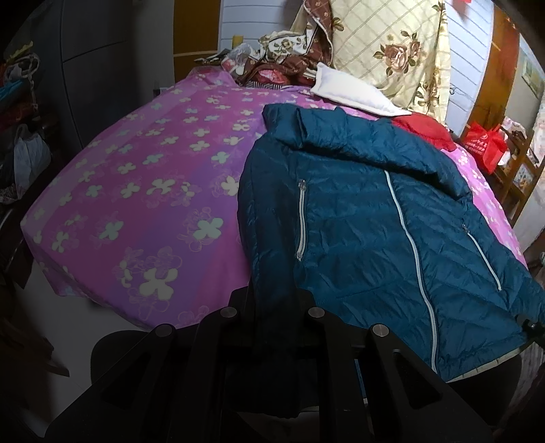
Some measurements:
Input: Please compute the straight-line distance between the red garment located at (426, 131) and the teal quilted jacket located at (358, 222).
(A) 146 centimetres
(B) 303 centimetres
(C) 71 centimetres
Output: C
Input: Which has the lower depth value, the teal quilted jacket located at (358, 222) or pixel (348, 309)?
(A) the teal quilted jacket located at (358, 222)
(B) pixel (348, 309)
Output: B
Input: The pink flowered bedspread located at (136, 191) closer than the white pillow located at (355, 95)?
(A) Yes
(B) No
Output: A
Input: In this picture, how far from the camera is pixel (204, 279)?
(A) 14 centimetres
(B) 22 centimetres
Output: B
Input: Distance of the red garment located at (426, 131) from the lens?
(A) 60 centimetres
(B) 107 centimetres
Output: A
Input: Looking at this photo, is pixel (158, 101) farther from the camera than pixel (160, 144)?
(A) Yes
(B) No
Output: A
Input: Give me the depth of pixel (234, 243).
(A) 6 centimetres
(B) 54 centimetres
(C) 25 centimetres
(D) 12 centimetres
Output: C
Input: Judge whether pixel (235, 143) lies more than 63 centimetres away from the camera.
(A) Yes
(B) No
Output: B
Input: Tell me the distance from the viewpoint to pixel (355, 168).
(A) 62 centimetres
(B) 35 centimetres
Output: B
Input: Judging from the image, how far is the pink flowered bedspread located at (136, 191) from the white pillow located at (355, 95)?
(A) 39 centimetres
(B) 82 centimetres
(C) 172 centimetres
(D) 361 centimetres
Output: B
